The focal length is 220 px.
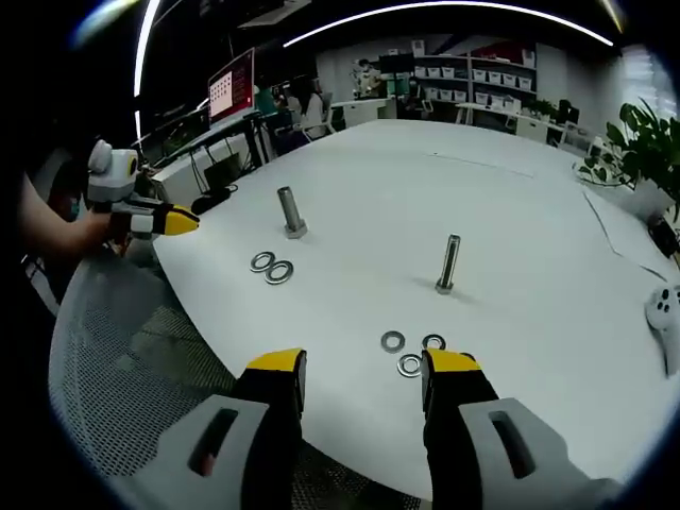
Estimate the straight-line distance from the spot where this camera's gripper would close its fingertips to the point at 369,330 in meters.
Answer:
0.051

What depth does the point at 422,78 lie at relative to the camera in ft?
12.914

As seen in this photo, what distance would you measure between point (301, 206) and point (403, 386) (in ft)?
1.027

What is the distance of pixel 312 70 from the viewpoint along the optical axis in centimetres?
386.2

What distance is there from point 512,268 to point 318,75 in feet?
19.181

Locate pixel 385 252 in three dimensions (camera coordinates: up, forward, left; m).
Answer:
(0.003, 0.250, -0.035)

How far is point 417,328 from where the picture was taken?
0.568ft

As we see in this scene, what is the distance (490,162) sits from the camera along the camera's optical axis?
44.4cm

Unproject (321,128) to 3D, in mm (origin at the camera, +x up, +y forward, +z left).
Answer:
(1456, 2281, 376)

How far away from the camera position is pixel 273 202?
0.404 metres

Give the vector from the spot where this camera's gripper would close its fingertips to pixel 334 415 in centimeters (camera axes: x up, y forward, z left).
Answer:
(-5.7, -0.1, 2.5)

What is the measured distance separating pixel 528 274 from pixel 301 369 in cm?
23.7

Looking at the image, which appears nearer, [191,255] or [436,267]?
[436,267]

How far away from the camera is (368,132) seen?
79.3 cm

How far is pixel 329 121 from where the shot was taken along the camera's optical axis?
2.284 meters

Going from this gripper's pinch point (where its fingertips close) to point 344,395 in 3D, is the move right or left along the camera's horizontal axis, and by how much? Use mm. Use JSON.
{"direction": "left", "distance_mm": 18}

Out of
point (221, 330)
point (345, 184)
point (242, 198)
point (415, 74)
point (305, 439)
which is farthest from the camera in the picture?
point (415, 74)

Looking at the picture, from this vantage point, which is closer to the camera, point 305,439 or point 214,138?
point 305,439

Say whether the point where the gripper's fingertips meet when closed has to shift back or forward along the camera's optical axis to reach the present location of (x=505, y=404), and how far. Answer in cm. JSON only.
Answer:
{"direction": "back", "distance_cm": 7.6}

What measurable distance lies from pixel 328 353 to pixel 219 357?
10.8 centimetres

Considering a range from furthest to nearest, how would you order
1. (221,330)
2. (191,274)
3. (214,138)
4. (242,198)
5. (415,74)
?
1. (415,74)
2. (214,138)
3. (242,198)
4. (191,274)
5. (221,330)

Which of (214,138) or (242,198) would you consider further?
(214,138)

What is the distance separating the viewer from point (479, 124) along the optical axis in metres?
3.502

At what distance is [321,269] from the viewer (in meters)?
0.243

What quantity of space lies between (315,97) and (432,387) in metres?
2.744

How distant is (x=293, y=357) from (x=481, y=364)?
13.7 cm

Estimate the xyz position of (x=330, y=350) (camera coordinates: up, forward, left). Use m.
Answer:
(-0.077, 0.169, 0.019)
